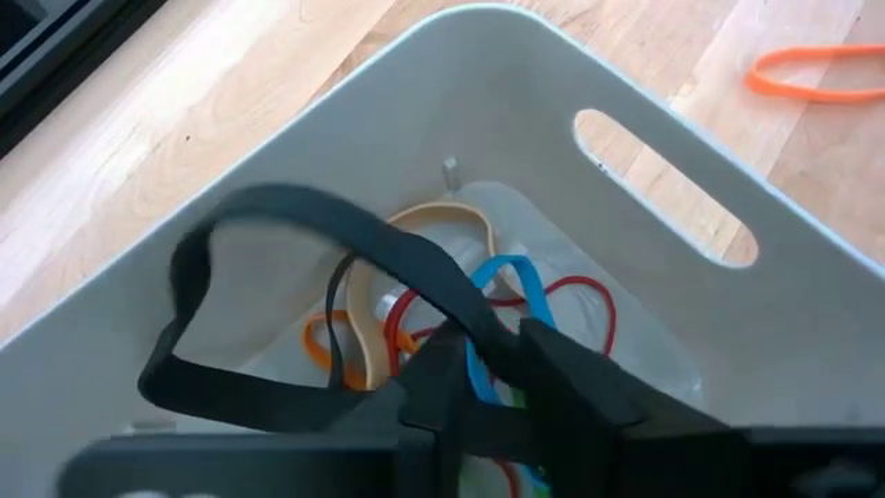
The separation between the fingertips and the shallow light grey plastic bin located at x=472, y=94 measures 73 millimeters.
